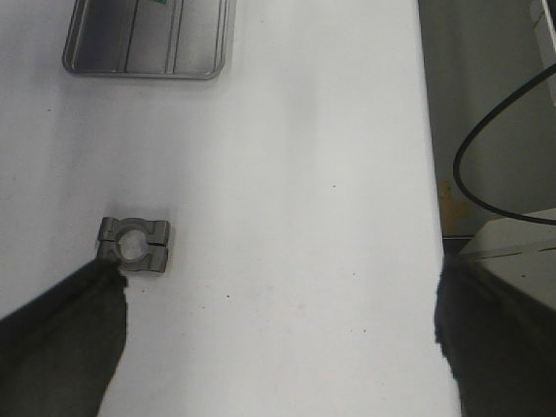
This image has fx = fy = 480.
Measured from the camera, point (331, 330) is 35.8 centimeters away.
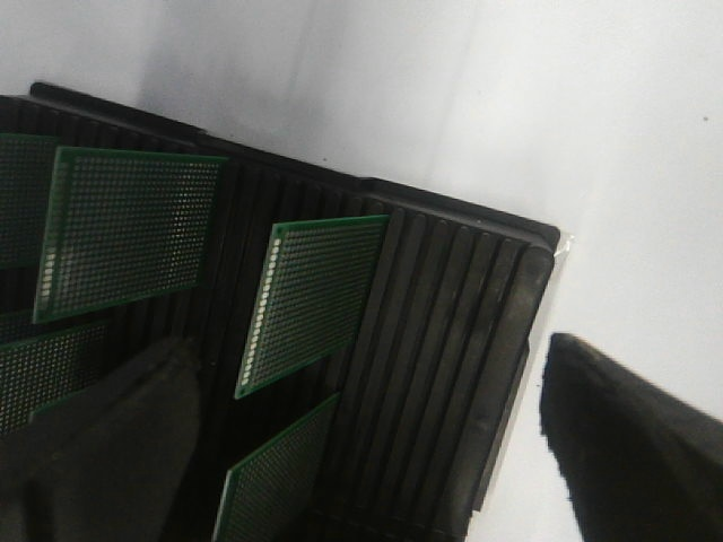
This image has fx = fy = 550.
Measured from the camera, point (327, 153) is 26.9 centimeters away.
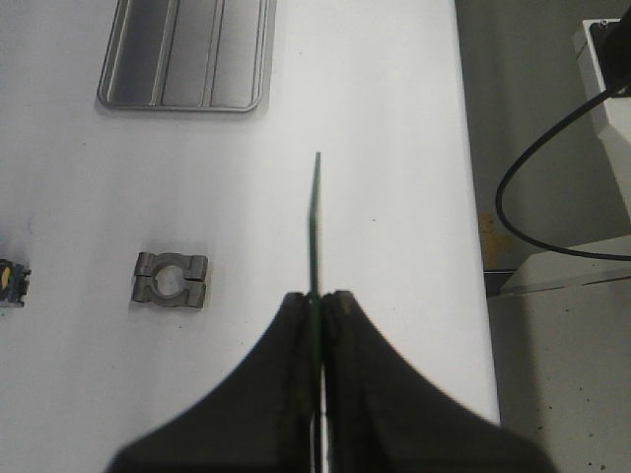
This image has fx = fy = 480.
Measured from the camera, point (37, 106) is 43.4 centimeters away.
